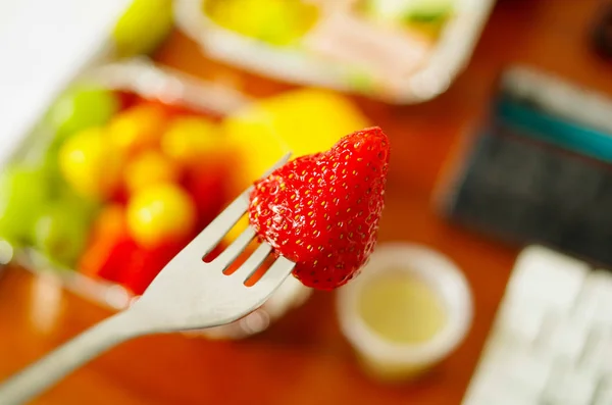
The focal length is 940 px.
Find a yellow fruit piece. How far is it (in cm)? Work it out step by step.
Location: (289, 129)
Edge pixels: (234, 148), (355, 105)
Size in the image = sqrt((355 - 234)^2 + (148 - 105)^2) = 128 px
True size: about 5.4 cm
Depth = focal length * true size / size in the image = 940 * 5.4 / 128 = 39.7 cm
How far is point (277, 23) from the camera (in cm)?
44.7
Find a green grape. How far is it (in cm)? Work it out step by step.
Location: (83, 109)
Edge pixels: (51, 120), (117, 98)
Size in the image = sqrt((117 - 51)^2 + (120 - 98)^2) = 70 px
True size: about 2.9 cm
Depth = focal length * true size / size in the image = 940 * 2.9 / 70 = 38.9 cm
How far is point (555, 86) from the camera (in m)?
0.43
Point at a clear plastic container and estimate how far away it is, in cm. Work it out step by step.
Location: (171, 95)
Edge pixels: (119, 64), (196, 334)
Size in the image = sqrt((196 - 119)^2 + (334 - 64)^2) = 281 px
True size: about 12.1 cm
Depth = focal length * true size / size in the image = 940 * 12.1 / 281 = 40.5 cm
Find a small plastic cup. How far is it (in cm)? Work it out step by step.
Location: (395, 349)
Edge pixels: (368, 372), (441, 254)
Size in the image = sqrt((441 - 368)^2 + (372 - 254)^2) = 139 px
True size: about 5.3 cm
Depth = focal length * true size / size in the image = 940 * 5.3 / 139 = 35.8 cm
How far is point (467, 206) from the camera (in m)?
0.39
